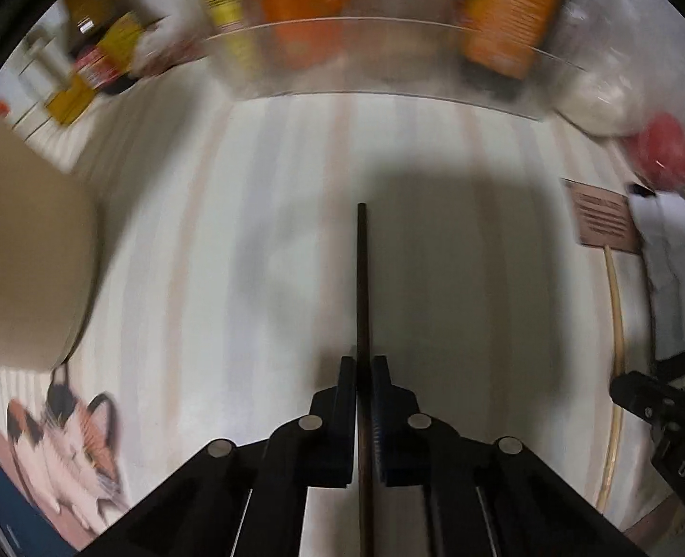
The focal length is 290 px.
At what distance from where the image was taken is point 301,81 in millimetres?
167

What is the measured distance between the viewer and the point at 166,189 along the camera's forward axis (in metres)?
0.162

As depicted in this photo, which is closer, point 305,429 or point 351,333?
point 305,429

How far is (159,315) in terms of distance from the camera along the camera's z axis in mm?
143

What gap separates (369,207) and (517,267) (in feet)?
0.288

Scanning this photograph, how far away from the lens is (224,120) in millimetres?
173

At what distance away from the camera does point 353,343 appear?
135 mm

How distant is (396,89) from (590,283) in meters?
0.183

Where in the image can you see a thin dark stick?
(362, 269)

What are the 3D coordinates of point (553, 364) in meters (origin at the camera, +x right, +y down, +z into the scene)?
(0.117, 0.047, 0.127)

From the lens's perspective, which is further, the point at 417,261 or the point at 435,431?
the point at 417,261

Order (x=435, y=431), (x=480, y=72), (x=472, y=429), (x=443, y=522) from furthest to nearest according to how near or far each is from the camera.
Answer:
(x=480, y=72)
(x=472, y=429)
(x=435, y=431)
(x=443, y=522)

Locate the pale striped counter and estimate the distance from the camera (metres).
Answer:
[263, 202], 0.155 metres

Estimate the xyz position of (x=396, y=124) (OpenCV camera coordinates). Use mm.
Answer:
(33, -98, 165)

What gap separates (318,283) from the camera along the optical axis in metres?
0.143

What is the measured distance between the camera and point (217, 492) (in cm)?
4.9

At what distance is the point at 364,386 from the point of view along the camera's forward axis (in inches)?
4.86

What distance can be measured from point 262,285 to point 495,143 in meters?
0.170

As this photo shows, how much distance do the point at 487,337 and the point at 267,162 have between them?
157mm
